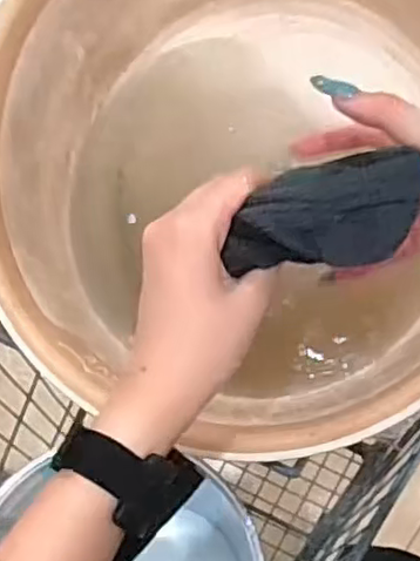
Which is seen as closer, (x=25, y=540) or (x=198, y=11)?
(x=25, y=540)

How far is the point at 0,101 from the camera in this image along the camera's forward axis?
0.486 metres

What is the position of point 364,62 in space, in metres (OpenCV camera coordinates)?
(0.112, -0.155, 0.548)

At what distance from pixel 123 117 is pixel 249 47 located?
107mm

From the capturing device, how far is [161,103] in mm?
577

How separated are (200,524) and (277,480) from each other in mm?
142

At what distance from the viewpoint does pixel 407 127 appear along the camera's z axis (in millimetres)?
347

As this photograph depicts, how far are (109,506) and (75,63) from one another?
0.339 meters

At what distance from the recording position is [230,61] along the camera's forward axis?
1.879ft

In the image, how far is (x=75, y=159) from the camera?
56.2cm

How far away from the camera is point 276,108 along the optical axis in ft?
1.894

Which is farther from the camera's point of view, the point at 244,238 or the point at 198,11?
the point at 198,11

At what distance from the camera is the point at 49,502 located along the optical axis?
0.302 metres

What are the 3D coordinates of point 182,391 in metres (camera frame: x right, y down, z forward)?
(-0.013, 0.051, 0.330)

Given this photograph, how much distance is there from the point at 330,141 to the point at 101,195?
0.206m

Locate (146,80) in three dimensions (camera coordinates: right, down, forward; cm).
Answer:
(-4.7, -14.7, 57.3)

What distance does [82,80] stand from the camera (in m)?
0.552

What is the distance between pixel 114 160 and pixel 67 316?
0.140 meters

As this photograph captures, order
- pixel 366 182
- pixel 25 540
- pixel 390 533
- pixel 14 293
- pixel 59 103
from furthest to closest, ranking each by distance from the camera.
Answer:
pixel 390 533 > pixel 59 103 > pixel 14 293 > pixel 366 182 > pixel 25 540

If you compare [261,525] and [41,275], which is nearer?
[41,275]

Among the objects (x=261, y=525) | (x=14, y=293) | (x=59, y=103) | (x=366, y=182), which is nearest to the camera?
(x=366, y=182)

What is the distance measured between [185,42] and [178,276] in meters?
0.285

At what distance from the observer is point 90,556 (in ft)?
0.979
